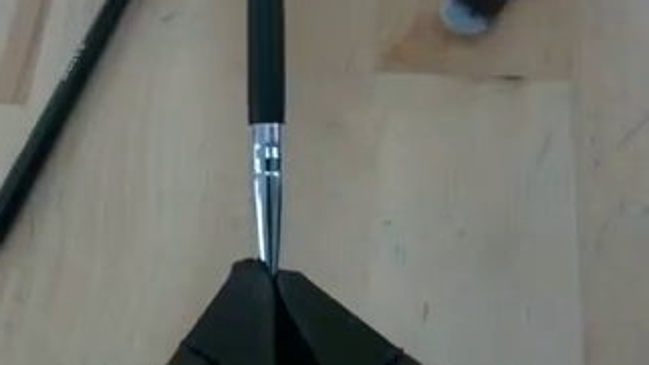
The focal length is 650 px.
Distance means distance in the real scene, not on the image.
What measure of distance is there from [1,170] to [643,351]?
14.6 centimetres

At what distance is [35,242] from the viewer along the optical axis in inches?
5.71

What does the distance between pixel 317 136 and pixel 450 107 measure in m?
0.031

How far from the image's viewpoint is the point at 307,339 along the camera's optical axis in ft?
0.262

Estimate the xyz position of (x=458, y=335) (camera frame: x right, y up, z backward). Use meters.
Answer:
(0.026, -0.031, -0.138)

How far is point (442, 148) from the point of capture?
15.2 cm

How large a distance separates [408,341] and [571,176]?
50 mm

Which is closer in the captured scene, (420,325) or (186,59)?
(420,325)

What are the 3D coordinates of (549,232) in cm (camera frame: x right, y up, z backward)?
(4.6, -1.1, -14.5)

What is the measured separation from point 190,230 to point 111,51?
0.176 feet

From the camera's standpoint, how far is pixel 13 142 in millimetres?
154

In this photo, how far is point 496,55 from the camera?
16.0cm

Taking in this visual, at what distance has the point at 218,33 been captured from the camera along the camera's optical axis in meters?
0.163

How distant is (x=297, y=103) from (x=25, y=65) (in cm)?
7.3

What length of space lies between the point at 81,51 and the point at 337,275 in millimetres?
85

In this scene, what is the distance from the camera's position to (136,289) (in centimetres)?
14.1

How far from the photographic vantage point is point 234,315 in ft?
0.275

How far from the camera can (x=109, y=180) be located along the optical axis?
0.150 metres

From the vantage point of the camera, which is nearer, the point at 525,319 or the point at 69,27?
the point at 525,319

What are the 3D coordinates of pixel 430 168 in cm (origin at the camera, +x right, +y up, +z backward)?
(2.3, 0.3, -15.1)
